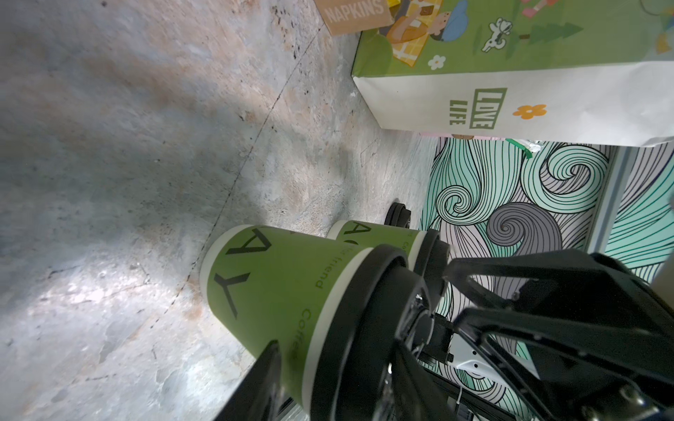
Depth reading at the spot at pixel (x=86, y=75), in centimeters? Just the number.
9.2
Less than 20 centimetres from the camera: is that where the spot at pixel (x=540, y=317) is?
Yes
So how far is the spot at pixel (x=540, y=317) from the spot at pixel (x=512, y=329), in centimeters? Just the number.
1.6
